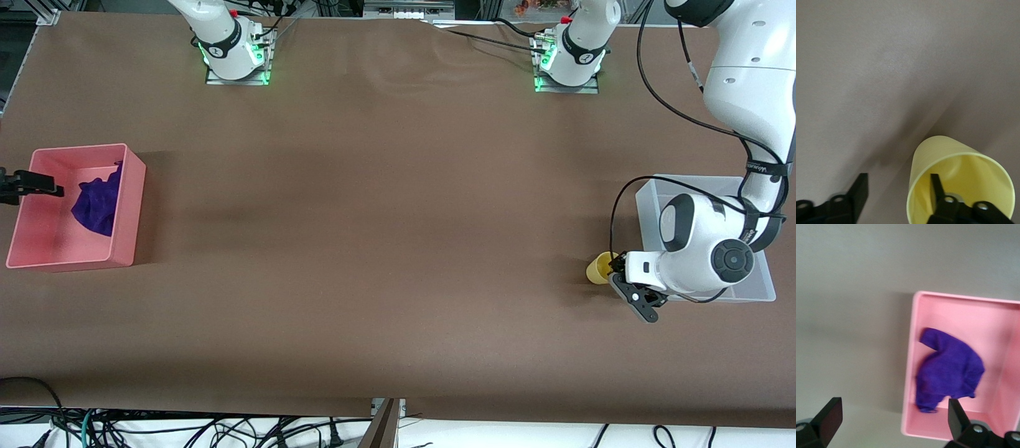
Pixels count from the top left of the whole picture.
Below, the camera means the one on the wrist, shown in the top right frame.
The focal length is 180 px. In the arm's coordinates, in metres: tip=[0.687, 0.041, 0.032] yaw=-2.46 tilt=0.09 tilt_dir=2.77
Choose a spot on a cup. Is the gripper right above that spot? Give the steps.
Cup: pixel (964, 163)
Where the gripper would land: (899, 161)
Error right in the image ~ 0.073 m
Error up in the image ~ -0.002 m
Image right, in the arm's axes = (cos(yaw), sin(yaw)) = (cos(-2.46), sin(-2.46)) = (-0.777, -0.630)
Image up, in the arm's axes = (-sin(yaw), cos(yaw)) = (0.630, -0.777)
Move = error right * image right + error up * image up = 0.073 * (-0.777, -0.630) + (-0.002) * (0.630, -0.777) = (-0.058, -0.044) m
New position = tip + move = (0.687, 0.041) + (-0.058, -0.044) = (0.629, -0.003) m
Length of the move = sqrt((-0.058)**2 + (-0.044)**2) = 0.073 m
Lined up (within 0.02 m)? 0.073 >= 0.02, so no
